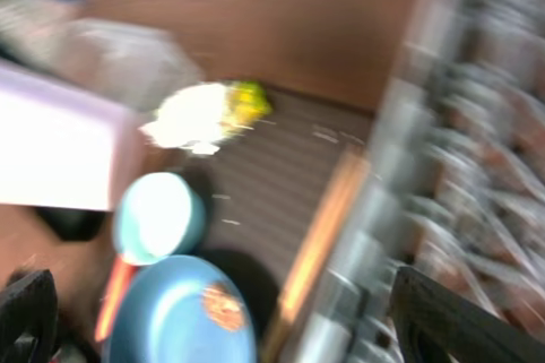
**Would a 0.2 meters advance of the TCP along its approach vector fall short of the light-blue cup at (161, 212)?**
Yes

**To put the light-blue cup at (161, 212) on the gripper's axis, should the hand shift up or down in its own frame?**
Down

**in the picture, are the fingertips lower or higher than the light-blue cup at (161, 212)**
Lower

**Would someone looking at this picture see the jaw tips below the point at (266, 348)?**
No

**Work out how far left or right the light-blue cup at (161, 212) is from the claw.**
Left by 3.7 inches

